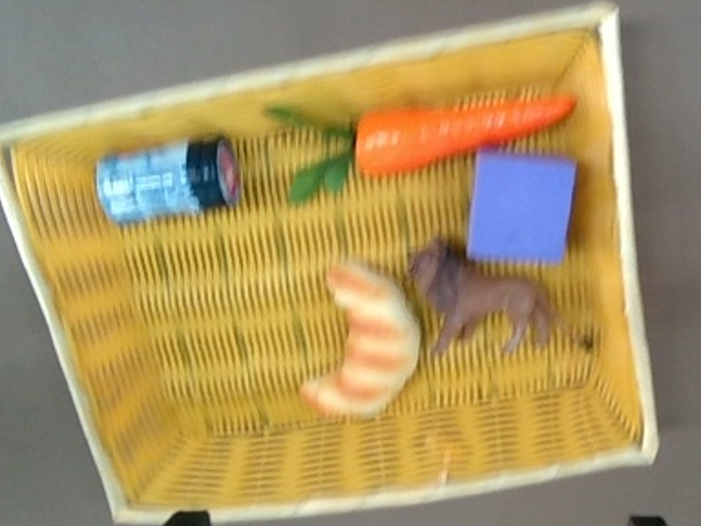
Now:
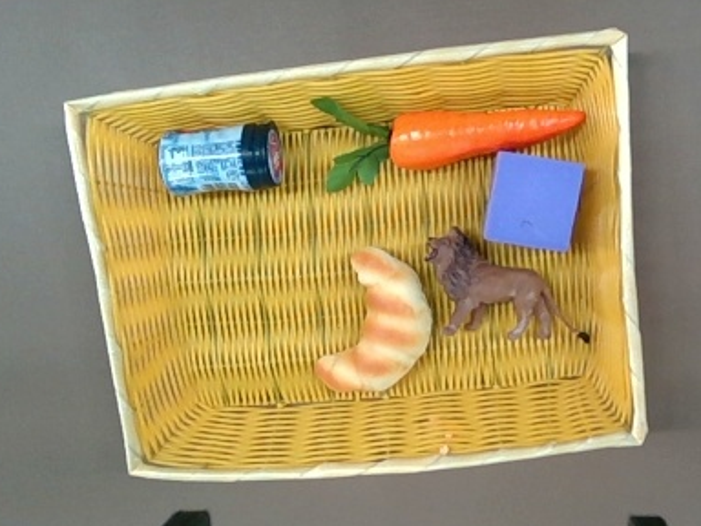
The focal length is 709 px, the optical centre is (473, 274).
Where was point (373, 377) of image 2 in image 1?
[361, 401]
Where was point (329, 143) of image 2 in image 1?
[289, 149]
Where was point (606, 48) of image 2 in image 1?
[592, 29]
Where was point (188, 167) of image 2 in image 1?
[131, 197]
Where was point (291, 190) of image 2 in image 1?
[252, 206]
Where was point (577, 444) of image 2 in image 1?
[585, 464]
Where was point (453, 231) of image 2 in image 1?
[434, 242]
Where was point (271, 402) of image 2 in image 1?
[257, 430]
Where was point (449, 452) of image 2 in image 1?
[449, 476]
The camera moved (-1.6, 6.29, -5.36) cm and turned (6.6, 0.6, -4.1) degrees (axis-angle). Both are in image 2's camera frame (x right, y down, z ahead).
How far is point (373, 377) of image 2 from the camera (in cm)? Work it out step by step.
Match in image 1: (361, 401)
Lens distortion: small
With the camera's turn undone = (361, 401) rotated by (-6.6, -0.6, 4.1) degrees = (338, 479)
Disparity in y = 479 − 377 = 102 px
Pixels from centre = 479 − 274 = 205 px
Depth = (focal length × move down − pixels from centre × move ahead) / disparity = (709 × 6.29 − 205 × (-5.36)) / 102 = (4459.61 − (-1098.8)) / 102 = 5558.41 / 102 = 54.5 cm
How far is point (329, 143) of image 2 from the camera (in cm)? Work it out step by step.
Match in image 1: (289, 149)
Lens distortion: small
With the camera's turn undone = (289, 149) rotated by (-6.6, -0.6, 4.1) degrees = (290, 219)
Disparity in y = 219 − 143 = 76 px
Pixels from centre = 219 − 274 = -55 px
Depth = (focal length × move down − pixels from centre × move ahead) / disparity = (709 × 6.29 − (-55) × (-5.36)) / 76 = (4459.61 − 294.8) / 76 = 4164.81 / 76 = 54.8 cm
